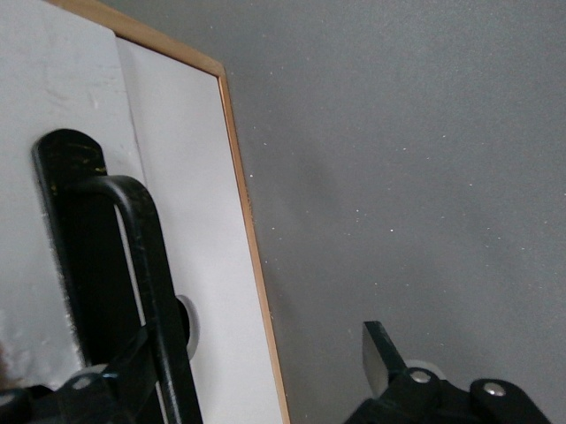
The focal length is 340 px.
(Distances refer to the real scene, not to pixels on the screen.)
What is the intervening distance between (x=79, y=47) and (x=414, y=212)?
0.726 ft

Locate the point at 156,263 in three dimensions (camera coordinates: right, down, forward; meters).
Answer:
(-0.051, 0.019, 0.134)

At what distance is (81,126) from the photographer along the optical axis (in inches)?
5.85

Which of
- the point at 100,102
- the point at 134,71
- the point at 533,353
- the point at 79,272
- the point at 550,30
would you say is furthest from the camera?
the point at 533,353

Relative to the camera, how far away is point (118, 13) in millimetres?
177

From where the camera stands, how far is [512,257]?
0.231m

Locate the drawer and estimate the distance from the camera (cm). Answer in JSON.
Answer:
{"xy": [190, 238], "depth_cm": 20.8}

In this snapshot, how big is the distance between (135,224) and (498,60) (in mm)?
234

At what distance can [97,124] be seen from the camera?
0.156 meters

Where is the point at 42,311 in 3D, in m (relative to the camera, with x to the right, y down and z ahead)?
(-0.088, 0.035, 0.124)

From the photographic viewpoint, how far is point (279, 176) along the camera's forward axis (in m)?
0.279

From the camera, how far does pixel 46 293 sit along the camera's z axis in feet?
0.412

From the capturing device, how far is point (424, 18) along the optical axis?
22.6 cm

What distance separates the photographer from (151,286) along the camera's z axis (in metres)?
0.131

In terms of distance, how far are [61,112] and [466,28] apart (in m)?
0.237

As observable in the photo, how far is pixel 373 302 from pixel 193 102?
7.88 inches

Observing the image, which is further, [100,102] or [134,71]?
[134,71]

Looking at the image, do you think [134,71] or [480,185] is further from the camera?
[480,185]
